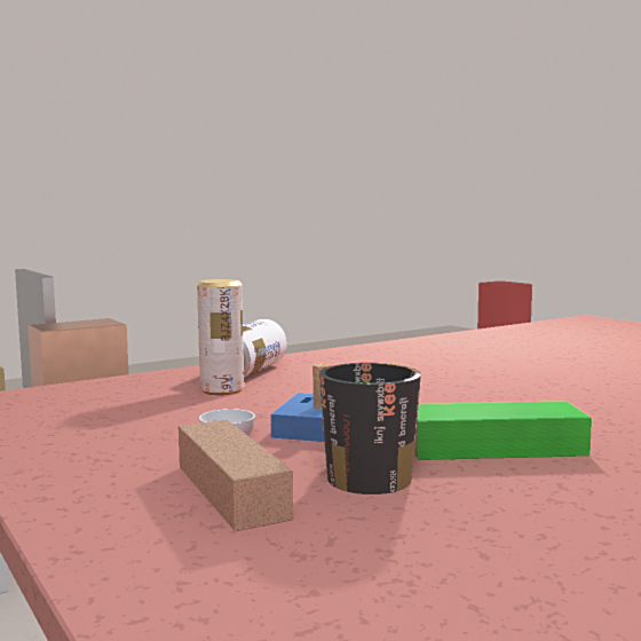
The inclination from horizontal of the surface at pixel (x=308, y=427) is 90 degrees.
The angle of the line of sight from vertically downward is 82 degrees.
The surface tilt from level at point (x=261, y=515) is 90 degrees.
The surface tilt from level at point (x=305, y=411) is 1 degree.
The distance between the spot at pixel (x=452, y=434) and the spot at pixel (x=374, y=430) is 115 millimeters.
